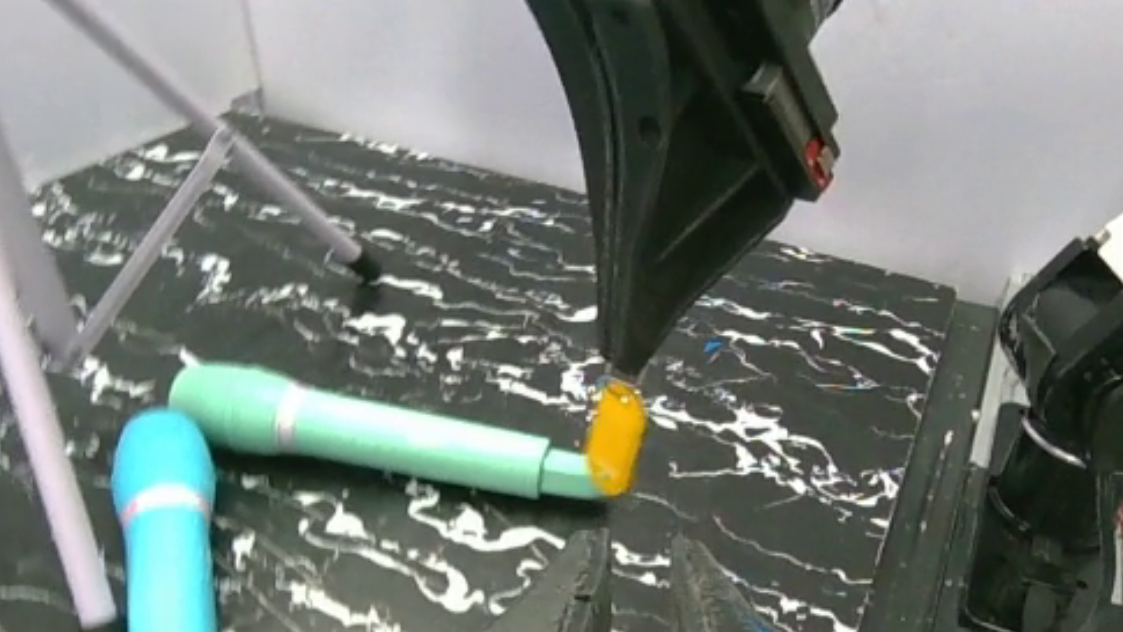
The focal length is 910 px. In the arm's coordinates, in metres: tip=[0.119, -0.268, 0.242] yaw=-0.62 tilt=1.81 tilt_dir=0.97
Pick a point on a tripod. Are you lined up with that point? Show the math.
Tripod: at (5, 265)
Spot straight below the gripper: below the picture
Error right in the picture ≈ -0.245 m
Error up in the picture ≈ 0.218 m
Picture right, in the arm's axes = (cos(yaw), sin(yaw)) = (cos(-0.62), sin(-0.62)) = (0.814, -0.581)
Picture up, in the arm's axes = (-sin(yaw), cos(yaw)) = (0.581, 0.814)
Move = error right × picture right + error up × picture up = -0.245 × (0.814, -0.581) + 0.218 × (0.581, 0.814) = (-0.073, 0.320) m
Target = tip + move = (0.119, -0.268) + (-0.073, 0.320) = (0.046, 0.052) m
Distance to move = √((-0.073)² + 0.320²) = 0.328 m
Lined up (within 0.02 m)? 0.328 ≥ 0.02, so no
